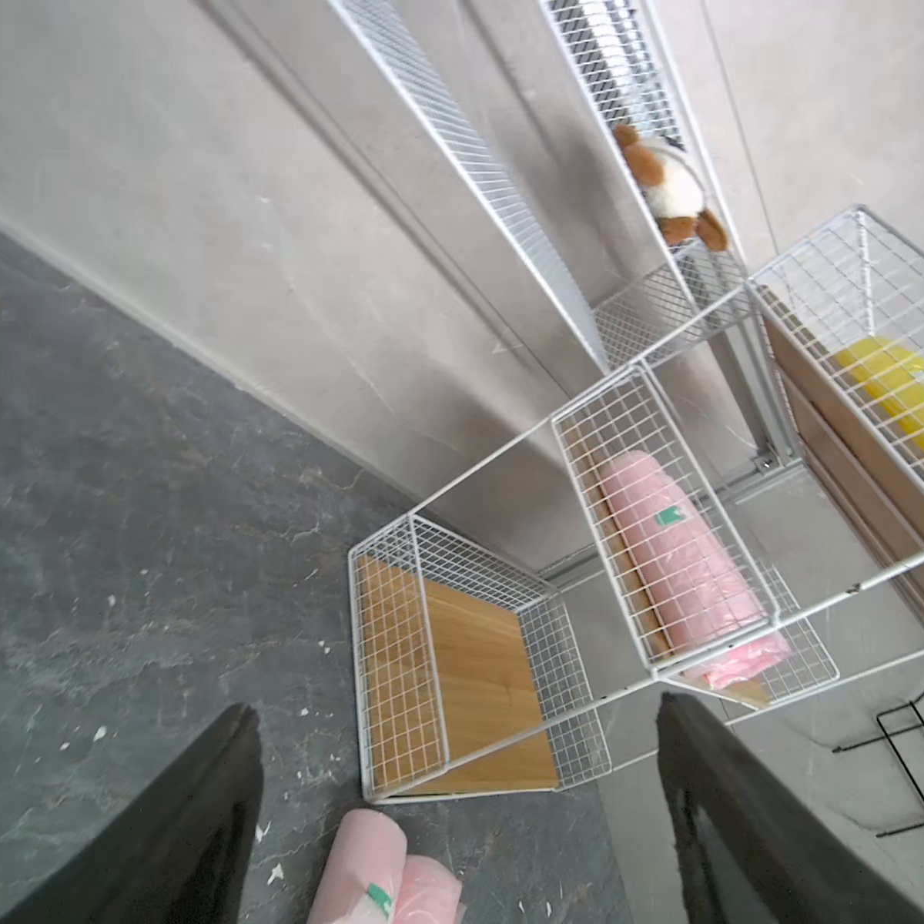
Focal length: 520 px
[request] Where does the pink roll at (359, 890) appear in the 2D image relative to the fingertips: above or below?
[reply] Below
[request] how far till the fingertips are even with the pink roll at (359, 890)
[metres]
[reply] 0.094 m
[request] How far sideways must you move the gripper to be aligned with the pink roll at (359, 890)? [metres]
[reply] Left by 0.060 m
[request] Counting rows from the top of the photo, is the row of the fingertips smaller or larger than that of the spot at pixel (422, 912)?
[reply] Smaller
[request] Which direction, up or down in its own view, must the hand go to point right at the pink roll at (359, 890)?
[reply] Down
